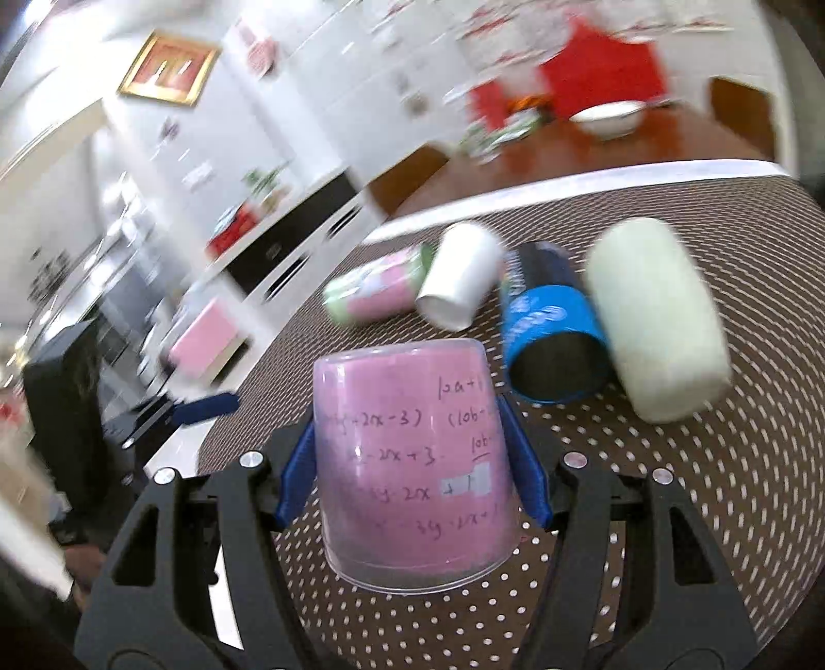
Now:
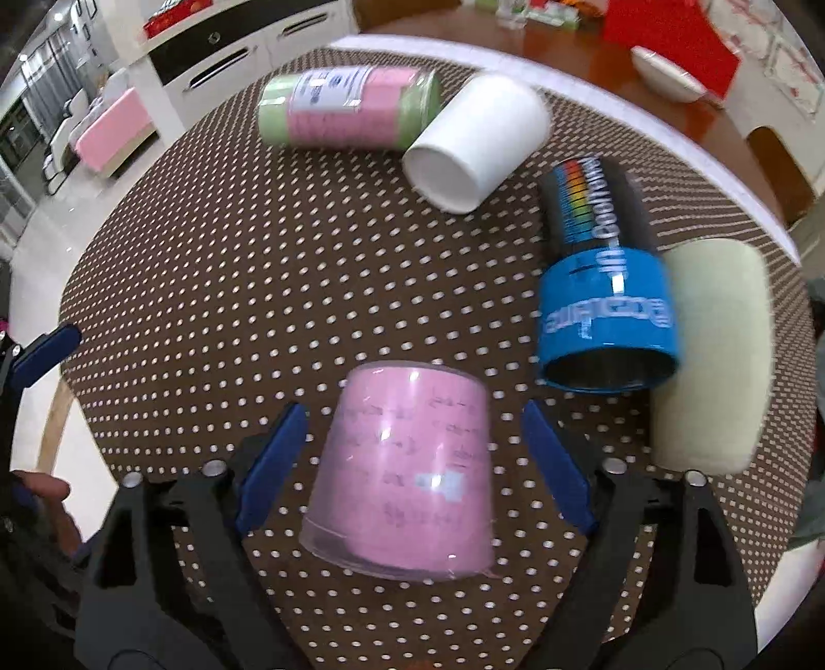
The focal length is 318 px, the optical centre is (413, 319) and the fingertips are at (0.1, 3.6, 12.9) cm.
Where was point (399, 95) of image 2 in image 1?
[403, 269]
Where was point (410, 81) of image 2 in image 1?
[408, 257]
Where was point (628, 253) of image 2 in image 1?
[530, 292]
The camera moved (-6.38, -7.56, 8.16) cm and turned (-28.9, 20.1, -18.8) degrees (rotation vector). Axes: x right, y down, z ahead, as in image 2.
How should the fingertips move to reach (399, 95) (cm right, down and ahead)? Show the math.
In image 1: (403, 269)
Lens distortion: significant, but it mostly cancels in the depth
Corrected for the turn = (403, 269) rotated by (28.9, -20.1, 18.8) degrees = (323, 38)
Shift in x = 323 - 399 = -76 px
Pixels from centre = 323 - 413 = -90 px
Depth = (focal length * move right - pixels from centre * move ahead) / shift = (318 * (-6.38) - (-90) * 8.16) / (-76) = (-2028.84 - (-734.4)) / (-76) = -1294.44 / (-76) = 17.0 cm
Right of the camera ≈ -0.9 cm
Down from the camera ≈ -14.7 cm
Offset = (right, down, depth) - fingertips = (-0.9, -14.7, 17.0) - (0.1, 3.6, 12.9) = (-1.0, -18.3, 4.1) cm
Would the fingertips close on that exact spot? no
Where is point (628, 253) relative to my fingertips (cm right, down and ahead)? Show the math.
In image 1: (530, 292)
Lens distortion: too large to triangulate
Depth by eye ≈ 11.1 cm
Right of the camera ≈ 9.2 cm
Down from the camera ≈ -2.8 cm
Offset = (right, down, depth) - fingertips = (9.2, -2.8, 11.1) - (0.1, 3.6, 12.9) = (9.1, -6.4, -1.8) cm
Would the fingertips close on that exact spot? no
